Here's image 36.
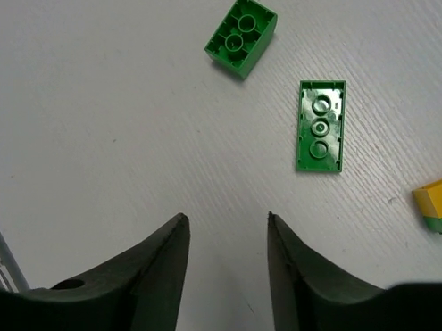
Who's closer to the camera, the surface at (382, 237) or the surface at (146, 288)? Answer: the surface at (146, 288)
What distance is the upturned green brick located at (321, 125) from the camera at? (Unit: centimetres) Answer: 25.0cm
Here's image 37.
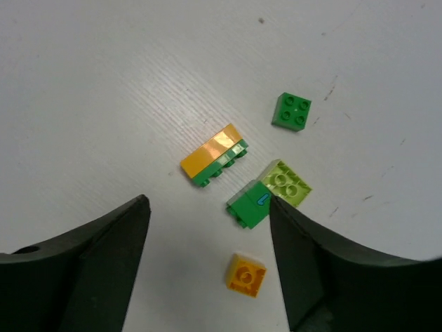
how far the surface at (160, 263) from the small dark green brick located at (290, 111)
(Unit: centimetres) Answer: 21.0cm
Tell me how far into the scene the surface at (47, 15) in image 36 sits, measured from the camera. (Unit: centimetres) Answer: 32.1cm
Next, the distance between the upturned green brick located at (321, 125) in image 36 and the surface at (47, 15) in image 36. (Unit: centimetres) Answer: 25.6cm
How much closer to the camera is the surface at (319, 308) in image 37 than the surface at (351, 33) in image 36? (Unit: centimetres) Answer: 18.1cm
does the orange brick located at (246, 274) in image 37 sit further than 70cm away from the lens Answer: nope
